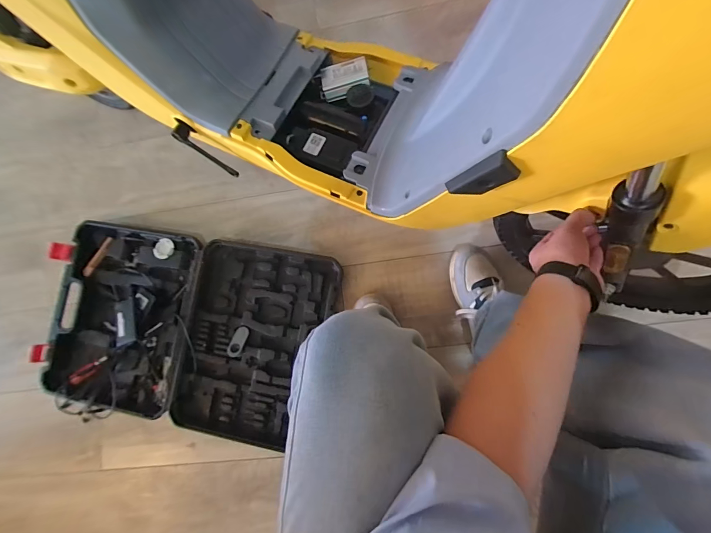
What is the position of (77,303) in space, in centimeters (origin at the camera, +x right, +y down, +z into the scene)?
(-59.8, 7.9, 76.4)

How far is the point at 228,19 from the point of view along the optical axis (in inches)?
20.36

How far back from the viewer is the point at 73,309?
757 millimetres

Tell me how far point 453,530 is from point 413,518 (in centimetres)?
2.9

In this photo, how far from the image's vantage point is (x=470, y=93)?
37.0 cm

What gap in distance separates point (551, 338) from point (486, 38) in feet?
0.926

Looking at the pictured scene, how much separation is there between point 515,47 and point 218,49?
430 millimetres

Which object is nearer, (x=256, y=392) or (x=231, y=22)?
(x=231, y=22)

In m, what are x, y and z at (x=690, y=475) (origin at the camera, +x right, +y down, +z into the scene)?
(0.224, 0.140, 0.238)

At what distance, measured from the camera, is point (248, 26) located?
0.544 meters

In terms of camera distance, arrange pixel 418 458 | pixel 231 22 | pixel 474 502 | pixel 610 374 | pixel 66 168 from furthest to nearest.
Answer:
pixel 66 168 → pixel 231 22 → pixel 610 374 → pixel 418 458 → pixel 474 502

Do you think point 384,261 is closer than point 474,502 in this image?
No

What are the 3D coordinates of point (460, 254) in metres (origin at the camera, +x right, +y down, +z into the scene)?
(0.212, -0.024, 0.720)

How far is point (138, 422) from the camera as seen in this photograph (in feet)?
2.528

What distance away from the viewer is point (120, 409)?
2.463 feet

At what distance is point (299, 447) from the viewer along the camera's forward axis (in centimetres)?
26.4

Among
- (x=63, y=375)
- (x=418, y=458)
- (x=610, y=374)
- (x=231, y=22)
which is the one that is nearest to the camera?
(x=418, y=458)

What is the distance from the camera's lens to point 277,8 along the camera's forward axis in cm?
87.9

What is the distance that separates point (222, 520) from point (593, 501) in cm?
75.6

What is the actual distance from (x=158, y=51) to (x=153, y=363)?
62.0cm

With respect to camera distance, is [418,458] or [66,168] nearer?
[418,458]

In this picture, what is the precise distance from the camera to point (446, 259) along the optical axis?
2.521 feet

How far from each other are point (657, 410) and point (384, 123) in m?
0.476
